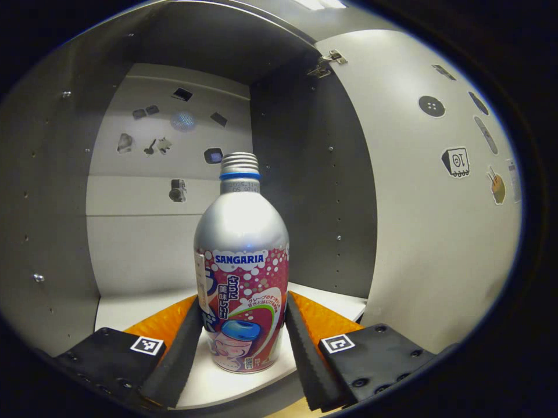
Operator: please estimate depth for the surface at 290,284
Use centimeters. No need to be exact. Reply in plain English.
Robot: Along the camera's viewing axis, the surface at 290,284 is 34 cm out.
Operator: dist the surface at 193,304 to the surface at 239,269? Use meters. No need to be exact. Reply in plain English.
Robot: The surface at 193,304 and the surface at 239,269 are 0.06 m apart.
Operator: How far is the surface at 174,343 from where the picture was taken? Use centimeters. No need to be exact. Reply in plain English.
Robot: Seen from the camera, the surface at 174,343 lies at a depth of 6 cm.
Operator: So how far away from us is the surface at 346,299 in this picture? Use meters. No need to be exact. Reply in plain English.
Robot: Along the camera's viewing axis, the surface at 346,299 is 0.25 m out.
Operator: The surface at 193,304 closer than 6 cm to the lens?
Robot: No.
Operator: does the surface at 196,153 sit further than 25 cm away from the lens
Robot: Yes.
